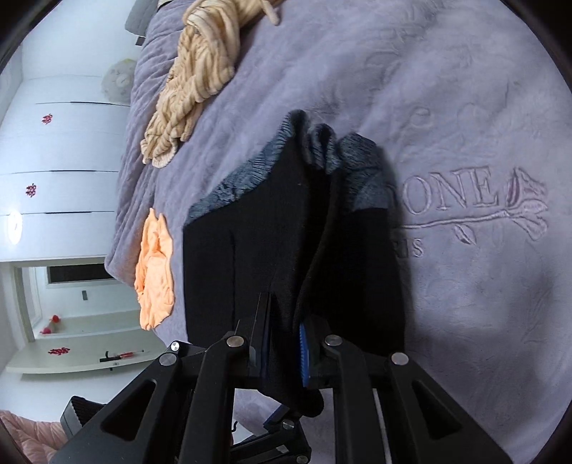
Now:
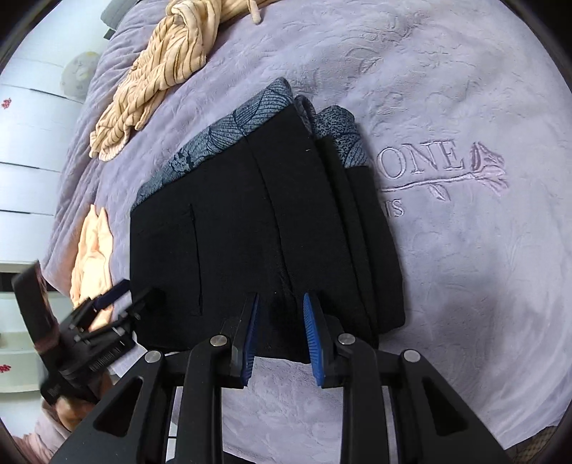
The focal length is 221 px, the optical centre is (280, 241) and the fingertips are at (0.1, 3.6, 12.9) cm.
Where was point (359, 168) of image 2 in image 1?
[369, 210]
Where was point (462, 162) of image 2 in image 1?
[497, 196]
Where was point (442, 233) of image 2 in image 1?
[460, 281]
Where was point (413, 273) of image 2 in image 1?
[423, 319]
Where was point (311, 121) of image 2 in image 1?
[325, 155]
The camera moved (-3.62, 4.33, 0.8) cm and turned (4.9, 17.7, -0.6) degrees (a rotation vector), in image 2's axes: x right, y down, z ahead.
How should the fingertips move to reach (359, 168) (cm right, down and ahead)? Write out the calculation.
In image 1: (369, 210)
Lens distortion: too large to triangulate
Depth by eye ≈ 13.6 cm
Right of the camera ≈ 5.3 cm
Down from the camera ≈ -4.9 cm
From the fingertips = (right, down, depth) − fingertips = (5.3, -4.9, 13.6) − (0.1, 3.6, 12.9) = (5.2, -8.5, 0.7) cm
Between the fingers? no
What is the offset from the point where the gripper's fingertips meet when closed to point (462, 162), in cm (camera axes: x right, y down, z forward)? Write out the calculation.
In image 1: (497, 196)
Lens distortion: large, but it has little effect on this depth
With the camera's turn undone = (497, 196) rotated by (-4.9, -17.7, 0.6) degrees = (390, 224)
Disparity in x = 390 − 462 = -72 px
Pixels from centre = 390 − 280 = 110 px
Depth = (focal length × move right − pixels from centre × move ahead) / disparity = (221 × (-3.62) − 110 × 0.8) / (-72) = (-800.02 − 88) / (-72) = -888.02 / (-72) = 12.3 cm
Right of the camera ≈ 14.6 cm
Down from the camera ≈ -6.4 cm
From the fingertips = (right, down, depth) − fingertips = (14.6, -6.4, 12.3) − (0.1, 3.6, 12.9) = (14.5, -10.0, -0.6) cm
Between the fingers? no
